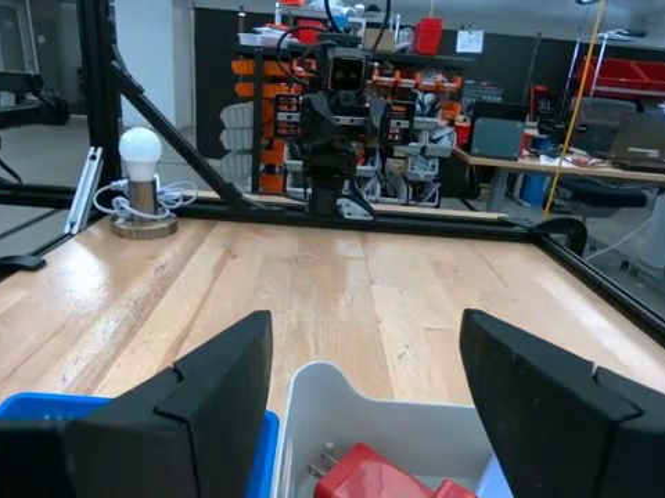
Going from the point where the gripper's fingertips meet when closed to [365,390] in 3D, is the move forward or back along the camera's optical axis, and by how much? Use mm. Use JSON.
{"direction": "forward", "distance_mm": 260}

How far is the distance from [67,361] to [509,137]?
2285 mm

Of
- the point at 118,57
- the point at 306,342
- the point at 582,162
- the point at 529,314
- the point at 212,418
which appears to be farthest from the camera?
the point at 582,162

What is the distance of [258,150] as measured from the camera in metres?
2.75

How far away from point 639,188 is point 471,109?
1.48 metres

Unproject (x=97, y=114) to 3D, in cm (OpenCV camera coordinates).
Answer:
(-36.3, -20.8, 67.7)

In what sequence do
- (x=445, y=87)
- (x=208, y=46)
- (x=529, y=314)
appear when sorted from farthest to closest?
1. (x=208, y=46)
2. (x=445, y=87)
3. (x=529, y=314)

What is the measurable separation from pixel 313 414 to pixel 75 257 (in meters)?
0.44

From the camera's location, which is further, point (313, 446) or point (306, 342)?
point (306, 342)

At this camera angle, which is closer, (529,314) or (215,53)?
(529,314)

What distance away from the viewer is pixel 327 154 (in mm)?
706

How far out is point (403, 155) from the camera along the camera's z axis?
2.35 metres

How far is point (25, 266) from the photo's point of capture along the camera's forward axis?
511 mm

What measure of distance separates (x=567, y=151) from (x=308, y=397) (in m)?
2.86

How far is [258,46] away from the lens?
252.3cm

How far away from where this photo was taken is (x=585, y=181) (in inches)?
116.73

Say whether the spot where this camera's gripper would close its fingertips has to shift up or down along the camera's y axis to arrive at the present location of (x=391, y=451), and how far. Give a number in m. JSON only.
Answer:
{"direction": "down", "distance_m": 0.109}

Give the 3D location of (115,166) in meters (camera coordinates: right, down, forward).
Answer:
(-0.349, -0.132, 0.709)

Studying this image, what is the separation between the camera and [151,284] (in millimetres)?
512

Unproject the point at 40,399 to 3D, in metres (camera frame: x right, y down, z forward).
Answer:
(-0.165, 0.085, 0.246)

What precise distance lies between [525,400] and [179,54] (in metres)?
5.59

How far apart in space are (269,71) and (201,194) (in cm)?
202.5

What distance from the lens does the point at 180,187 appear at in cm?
79.3

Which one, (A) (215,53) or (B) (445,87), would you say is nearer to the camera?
(B) (445,87)

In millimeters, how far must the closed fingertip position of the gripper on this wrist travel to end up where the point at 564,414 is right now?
50

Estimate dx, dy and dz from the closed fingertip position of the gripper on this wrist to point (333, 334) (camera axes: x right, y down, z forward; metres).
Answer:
(-0.008, 0.066, 0.338)

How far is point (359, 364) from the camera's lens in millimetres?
401
